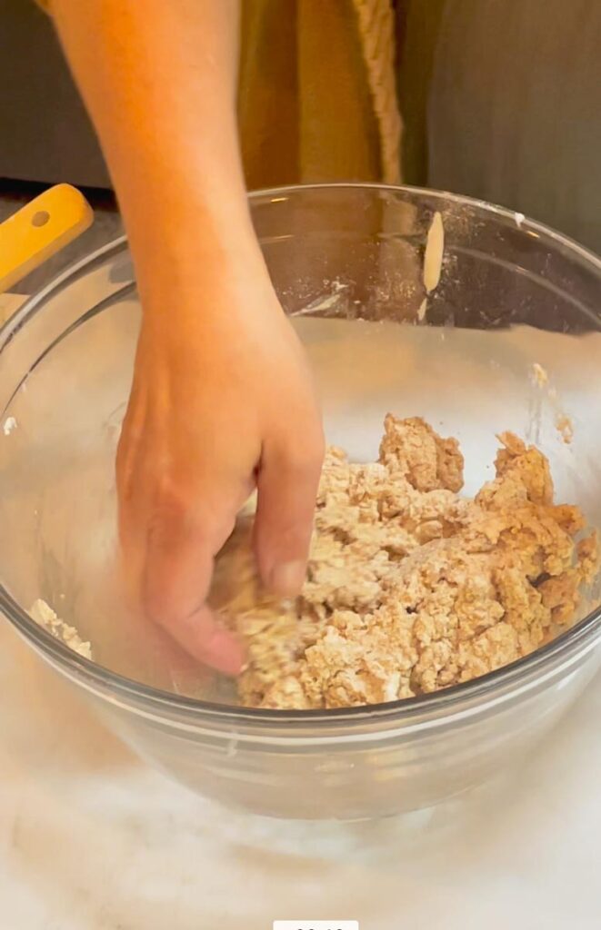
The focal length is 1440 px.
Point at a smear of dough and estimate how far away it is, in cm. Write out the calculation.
Pixel: (434, 254)
Opposite edges: (429, 293), (438, 213)
Apparent size = √((438 - 429)² + (293 - 213)²) = 81 px
True size ≈ 3.5 cm
Distance = focal length · true size / apparent size = 1440 · 3.5 / 81 = 62.2 cm
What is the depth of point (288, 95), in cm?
69.8
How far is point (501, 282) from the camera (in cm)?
61.7
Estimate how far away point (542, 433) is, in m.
0.615
